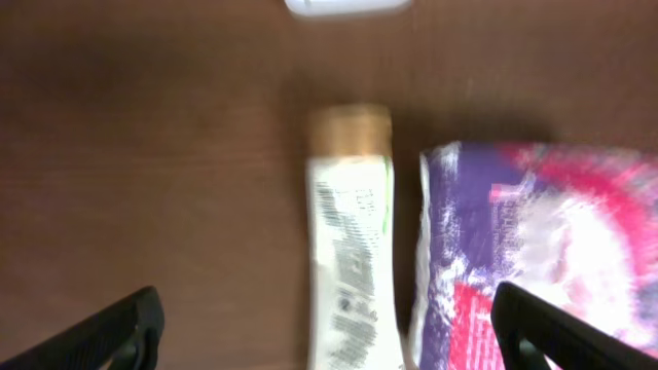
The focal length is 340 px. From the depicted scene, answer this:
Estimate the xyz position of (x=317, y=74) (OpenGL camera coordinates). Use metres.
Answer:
(-0.008, 0.071, -0.211)

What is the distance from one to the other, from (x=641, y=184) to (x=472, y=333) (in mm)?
103

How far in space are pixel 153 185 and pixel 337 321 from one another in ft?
0.459

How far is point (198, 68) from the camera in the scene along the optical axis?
210 mm

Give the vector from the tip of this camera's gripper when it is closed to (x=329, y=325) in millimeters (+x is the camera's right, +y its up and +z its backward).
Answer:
(1, -39, -79)

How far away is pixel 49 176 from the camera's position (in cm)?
20.8

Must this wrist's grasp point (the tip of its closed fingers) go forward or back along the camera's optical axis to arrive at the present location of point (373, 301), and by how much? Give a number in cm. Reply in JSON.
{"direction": "forward", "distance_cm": 7.0}

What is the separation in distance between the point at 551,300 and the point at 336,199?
0.107 meters

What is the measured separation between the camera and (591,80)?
215mm

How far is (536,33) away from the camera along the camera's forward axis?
8.42 inches

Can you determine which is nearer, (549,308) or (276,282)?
(549,308)

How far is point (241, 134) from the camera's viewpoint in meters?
0.210

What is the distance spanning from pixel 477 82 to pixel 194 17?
0.606ft

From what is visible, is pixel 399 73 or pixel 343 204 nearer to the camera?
pixel 343 204

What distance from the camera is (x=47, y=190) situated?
208 millimetres

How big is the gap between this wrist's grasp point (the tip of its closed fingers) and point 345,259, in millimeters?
71

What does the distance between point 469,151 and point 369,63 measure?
0.093m

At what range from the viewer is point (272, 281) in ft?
0.690

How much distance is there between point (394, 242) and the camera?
212 millimetres

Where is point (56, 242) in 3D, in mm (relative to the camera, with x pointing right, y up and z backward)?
(-173, -35, -208)

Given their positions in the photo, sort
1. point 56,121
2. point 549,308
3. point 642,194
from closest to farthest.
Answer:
1. point 549,308
2. point 642,194
3. point 56,121

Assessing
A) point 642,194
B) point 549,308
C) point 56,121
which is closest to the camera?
point 549,308

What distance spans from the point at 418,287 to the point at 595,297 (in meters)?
0.077

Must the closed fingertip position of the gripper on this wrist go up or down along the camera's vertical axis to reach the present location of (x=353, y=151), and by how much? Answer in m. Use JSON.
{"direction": "up", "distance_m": 0.050}

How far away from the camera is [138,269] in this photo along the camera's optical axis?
20.9 centimetres

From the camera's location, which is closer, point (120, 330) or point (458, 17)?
point (120, 330)

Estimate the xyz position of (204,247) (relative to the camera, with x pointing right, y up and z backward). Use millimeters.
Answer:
(-79, -38, -210)
